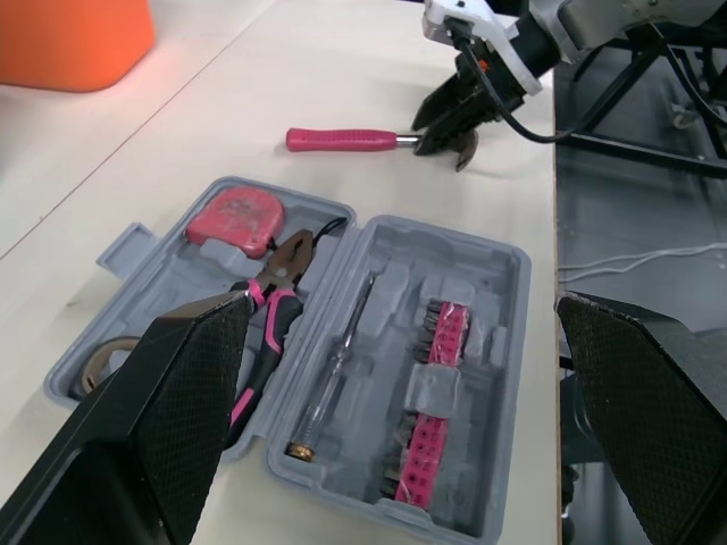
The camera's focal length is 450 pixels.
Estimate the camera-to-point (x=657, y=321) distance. Approximately 74 millimeters
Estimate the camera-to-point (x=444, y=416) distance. Approximately 239 millimeters
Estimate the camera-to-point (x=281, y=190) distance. Approximately 346 millimeters
